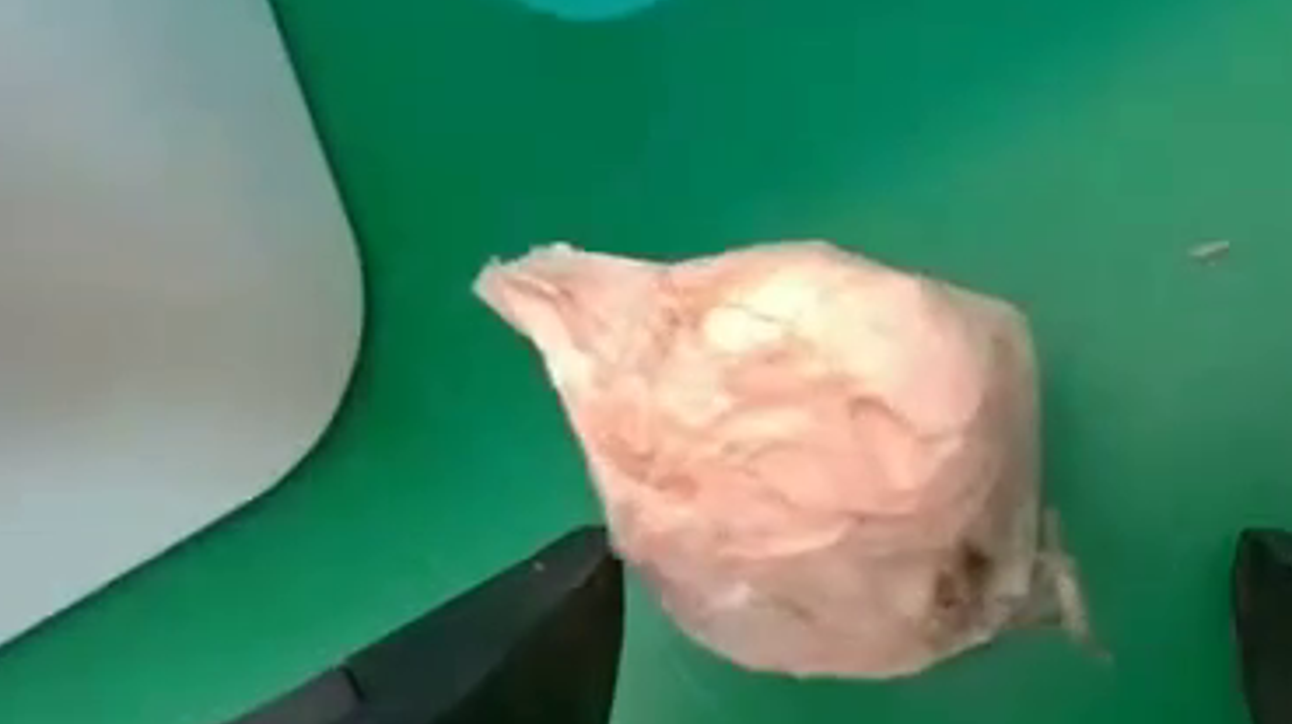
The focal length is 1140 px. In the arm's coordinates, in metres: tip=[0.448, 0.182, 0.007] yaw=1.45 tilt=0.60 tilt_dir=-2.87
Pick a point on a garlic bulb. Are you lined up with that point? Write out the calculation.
Garlic bulb: at (800, 449)
Spot straight below the gripper: (895, 586)
Error right in the picture ≈ -0.004 m
Error up in the picture ≈ 0.012 m
Picture right, in the arm's axes = (cos(yaw), sin(yaw)) = (cos(1.45), sin(1.45)) = (0.121, 0.993)
Picture up, in the arm's axes = (-sin(yaw), cos(yaw)) = (-0.993, 0.121)
Move = error right × picture right + error up × picture up = -0.004 × (0.121, 0.993) + 0.012 × (-0.993, 0.121) = (-0.012, -0.003) m
Goal = tip + move = (0.448, 0.182) + (-0.012, -0.003) = (0.436, 0.179) m
Distance to move = √((-0.012)² + (-0.003)²) = 0.012 m
Lined up (within 0.02 m)? 0.012 < 0.02, so yes
